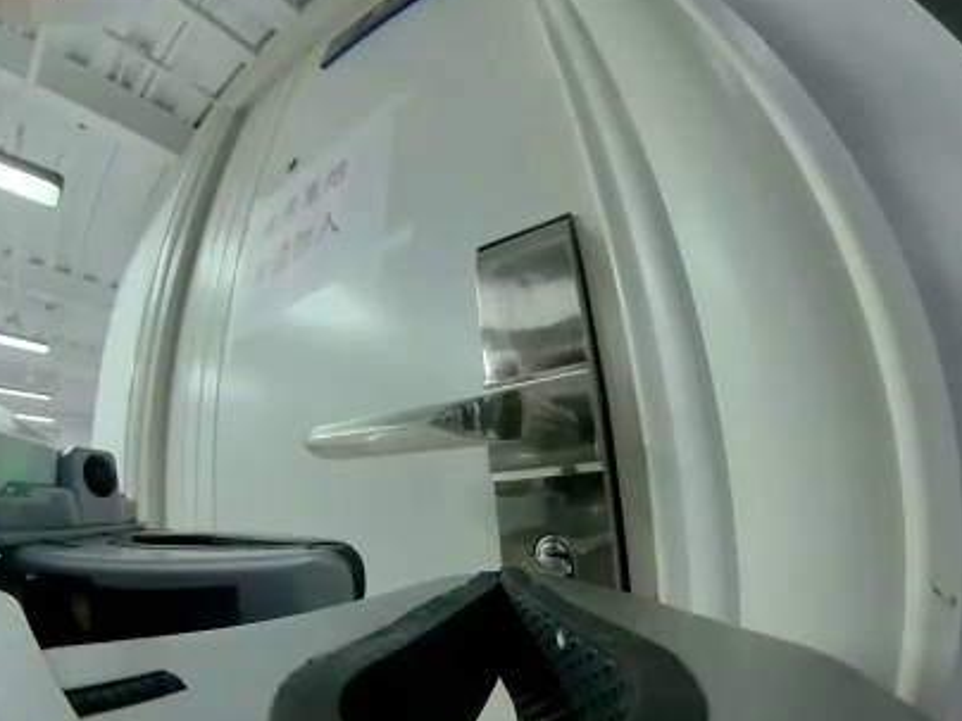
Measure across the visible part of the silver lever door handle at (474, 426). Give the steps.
Actual size ≈ 15.8 cm
Edges: (308, 449), (594, 411)
Size in the image = sqrt((594 - 308)^2 + (449 - 411)^2) = 289 px
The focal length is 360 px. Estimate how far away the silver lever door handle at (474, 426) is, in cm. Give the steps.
Depth = focal length * actual size / size in the image = 360 * 15.8 / 289 = 19.7 cm
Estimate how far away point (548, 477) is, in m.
0.184
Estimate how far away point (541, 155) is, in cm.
23.2
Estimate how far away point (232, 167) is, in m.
0.619
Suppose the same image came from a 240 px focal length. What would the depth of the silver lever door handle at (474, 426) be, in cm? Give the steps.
Depth = focal length * actual size / size in the image = 240 * 15.8 / 289 = 13.1 cm
